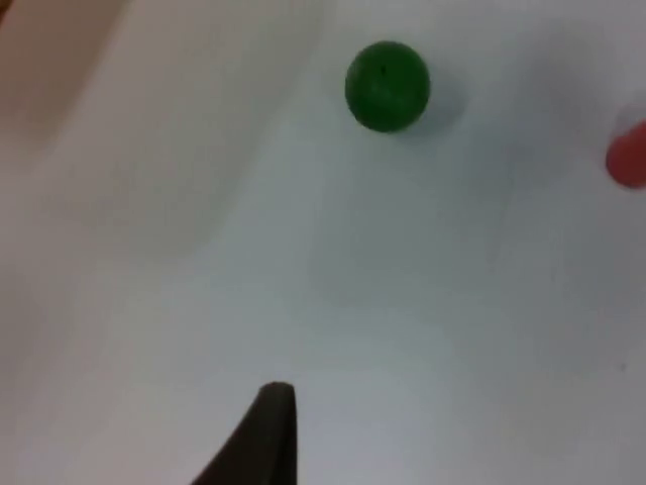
<question>Guess how far point (441, 377) is from the lens.</question>
<answer>0.321 m.</answer>
<question>What depth does the camera see point (446, 377) at?</question>
<answer>0.321 m.</answer>
<question>Say how far point (455, 268) is from point (441, 377).</question>
<answer>0.058 m.</answer>
<question>Along the viewing direction, how far away is point (413, 68)?</question>
<answer>0.303 m.</answer>
<question>Give the depth of point (455, 268) relative to the camera.</question>
<answer>0.327 m.</answer>
